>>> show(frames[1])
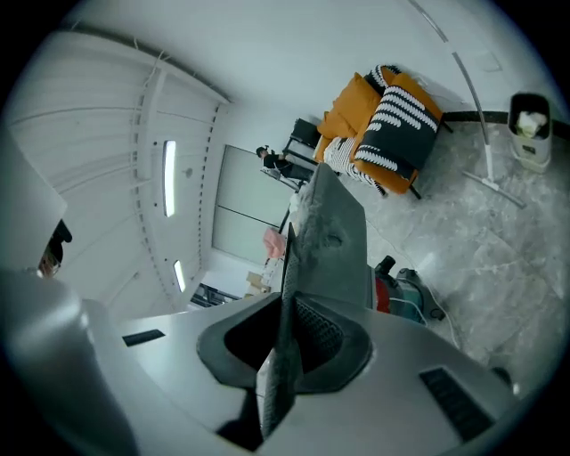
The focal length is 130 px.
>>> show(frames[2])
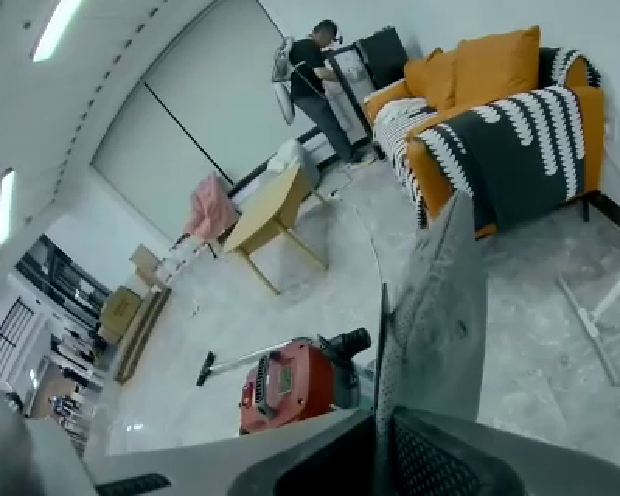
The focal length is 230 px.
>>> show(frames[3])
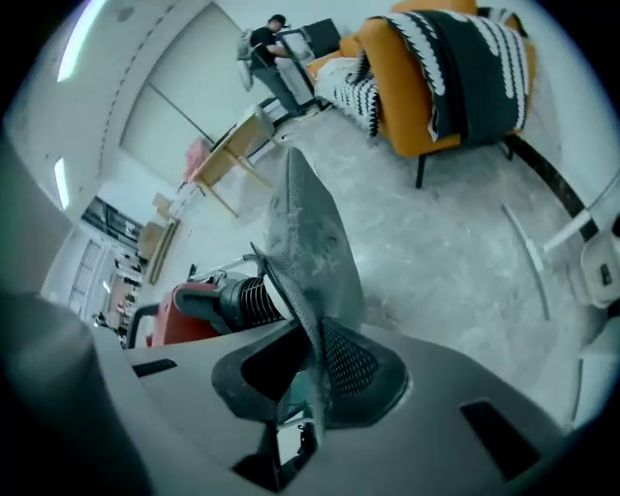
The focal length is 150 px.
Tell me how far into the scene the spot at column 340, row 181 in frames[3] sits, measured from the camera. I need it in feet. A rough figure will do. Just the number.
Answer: 2
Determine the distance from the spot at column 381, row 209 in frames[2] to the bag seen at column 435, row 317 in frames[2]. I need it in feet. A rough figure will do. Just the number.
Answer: 5
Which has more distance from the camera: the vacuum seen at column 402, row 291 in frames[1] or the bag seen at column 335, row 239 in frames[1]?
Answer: vacuum
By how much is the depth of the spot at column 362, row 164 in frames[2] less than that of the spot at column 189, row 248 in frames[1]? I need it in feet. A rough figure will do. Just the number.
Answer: 4
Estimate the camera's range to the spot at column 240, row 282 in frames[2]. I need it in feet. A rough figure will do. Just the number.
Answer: 7
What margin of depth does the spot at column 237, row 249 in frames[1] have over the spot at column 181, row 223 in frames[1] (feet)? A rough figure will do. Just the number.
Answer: 6
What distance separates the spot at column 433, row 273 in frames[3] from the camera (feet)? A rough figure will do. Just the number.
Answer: 1
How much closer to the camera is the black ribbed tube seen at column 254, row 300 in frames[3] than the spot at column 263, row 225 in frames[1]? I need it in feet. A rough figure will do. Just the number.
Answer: 13
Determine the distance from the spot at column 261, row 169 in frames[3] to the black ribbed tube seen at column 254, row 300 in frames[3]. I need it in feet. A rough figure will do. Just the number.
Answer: 5
